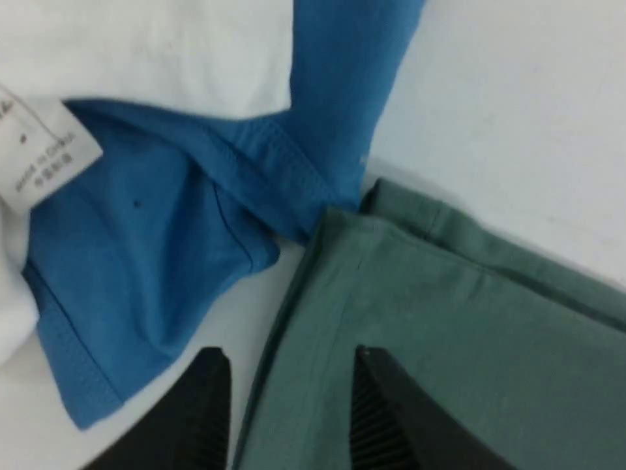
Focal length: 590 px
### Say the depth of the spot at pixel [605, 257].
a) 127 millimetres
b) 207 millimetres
b)

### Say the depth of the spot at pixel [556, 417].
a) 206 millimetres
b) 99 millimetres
a)

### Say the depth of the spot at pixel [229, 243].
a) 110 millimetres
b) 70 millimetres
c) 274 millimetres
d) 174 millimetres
d)

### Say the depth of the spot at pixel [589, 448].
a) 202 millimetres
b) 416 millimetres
a)

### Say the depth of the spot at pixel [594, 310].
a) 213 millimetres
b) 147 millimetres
a)

